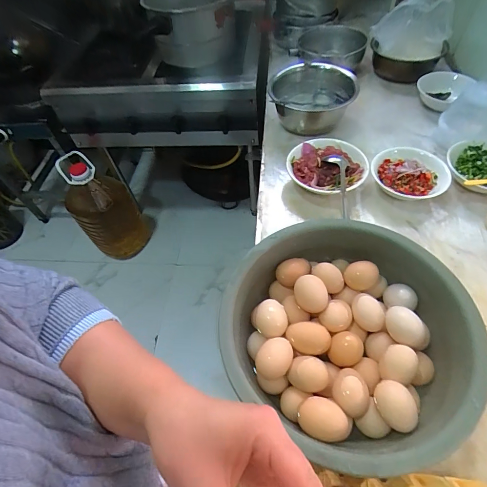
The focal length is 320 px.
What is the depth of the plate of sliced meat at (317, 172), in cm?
67.7
